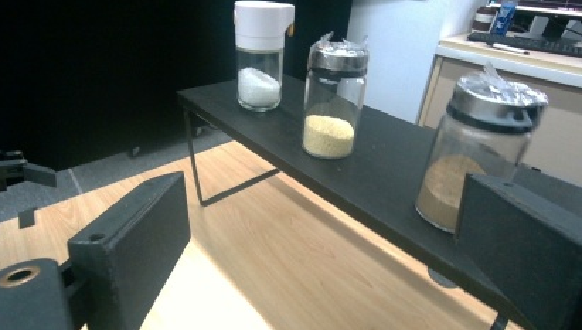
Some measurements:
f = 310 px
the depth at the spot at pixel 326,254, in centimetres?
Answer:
approx. 52.9cm
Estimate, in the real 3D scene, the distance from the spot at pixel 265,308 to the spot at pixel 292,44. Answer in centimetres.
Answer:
approx. 146.1cm
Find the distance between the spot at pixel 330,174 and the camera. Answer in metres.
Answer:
approx. 0.298m
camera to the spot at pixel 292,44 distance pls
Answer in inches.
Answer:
approx. 64.2in
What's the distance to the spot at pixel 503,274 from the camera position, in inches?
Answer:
approx. 3.1in
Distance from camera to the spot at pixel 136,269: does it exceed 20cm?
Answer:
no
